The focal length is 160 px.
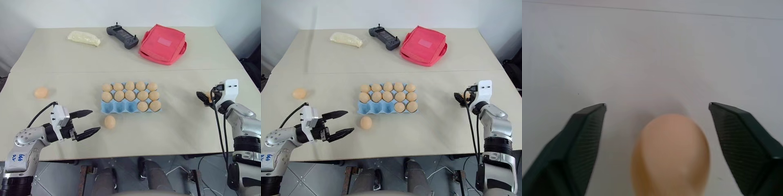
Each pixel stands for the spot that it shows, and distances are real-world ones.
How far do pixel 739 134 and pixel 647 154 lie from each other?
42 millimetres

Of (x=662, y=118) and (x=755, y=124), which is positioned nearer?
(x=755, y=124)

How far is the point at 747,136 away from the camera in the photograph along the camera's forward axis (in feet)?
0.21

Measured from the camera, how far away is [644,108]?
116mm

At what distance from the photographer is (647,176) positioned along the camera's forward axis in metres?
0.07

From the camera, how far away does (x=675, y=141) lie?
3.15 inches

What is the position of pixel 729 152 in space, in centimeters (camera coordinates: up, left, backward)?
(-2.6, -3.8, -7.6)

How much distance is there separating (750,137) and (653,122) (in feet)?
0.15

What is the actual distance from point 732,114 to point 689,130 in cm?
2.3

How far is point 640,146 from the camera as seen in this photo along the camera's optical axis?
0.262 ft

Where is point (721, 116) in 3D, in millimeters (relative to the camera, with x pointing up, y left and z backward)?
(-10, -37, -83)

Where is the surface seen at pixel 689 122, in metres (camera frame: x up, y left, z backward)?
(-0.014, -0.022, -0.092)

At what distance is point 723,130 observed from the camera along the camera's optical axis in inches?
3.18

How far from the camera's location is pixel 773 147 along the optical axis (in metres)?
0.06

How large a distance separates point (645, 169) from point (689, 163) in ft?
0.07

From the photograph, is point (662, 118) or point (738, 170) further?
point (662, 118)

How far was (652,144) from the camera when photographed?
7.8cm

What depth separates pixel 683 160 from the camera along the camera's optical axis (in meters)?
0.08
